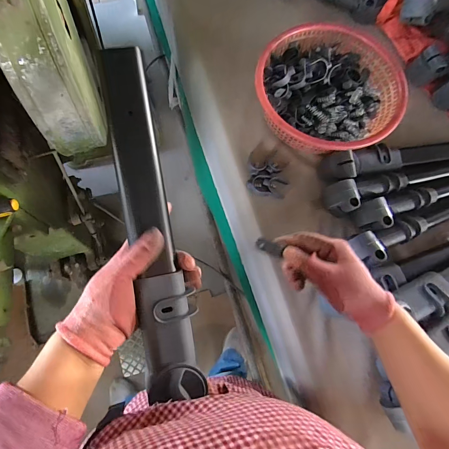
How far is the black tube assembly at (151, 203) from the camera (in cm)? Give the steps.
Opposite edges: (127, 47), (179, 400)
Actual size ≈ 37.4 cm
Apparent size = √((179 - 127)² + (400 - 47)²) = 357 px
Focal length ≈ 310 px
Distance = focal length × actual size / apparent size = 310 × 37.4 / 357 = 32.5 cm
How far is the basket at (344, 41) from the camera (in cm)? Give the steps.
Opposite edges: (254, 86), (408, 86)
Actual size ≈ 33.0 cm
Apparent size = 408 - 254 = 154 px
Distance = focal length × actual size / apparent size = 310 × 33.0 / 154 = 66.4 cm
